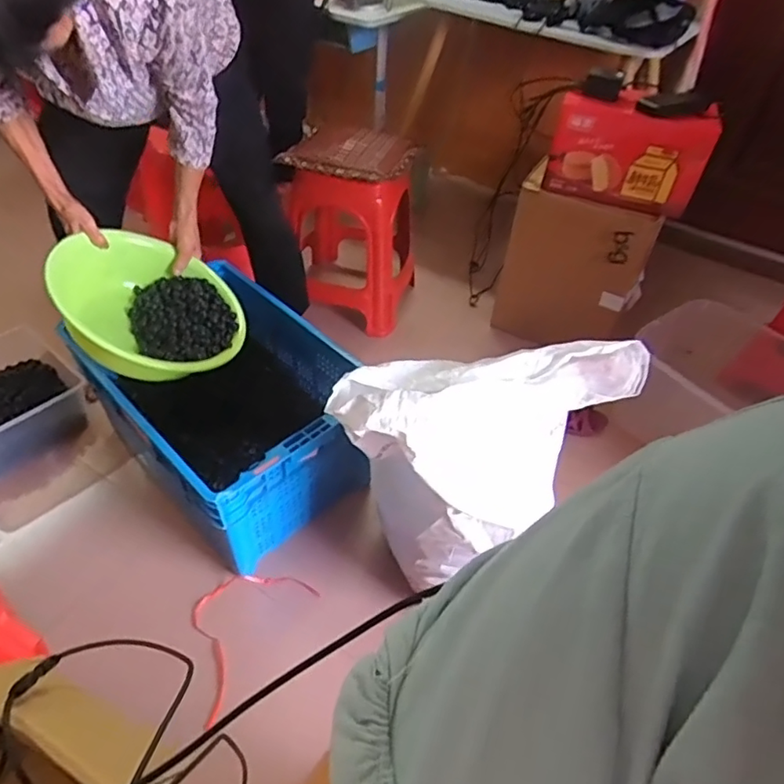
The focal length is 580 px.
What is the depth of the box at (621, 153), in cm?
138.9
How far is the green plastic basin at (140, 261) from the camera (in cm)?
110.9
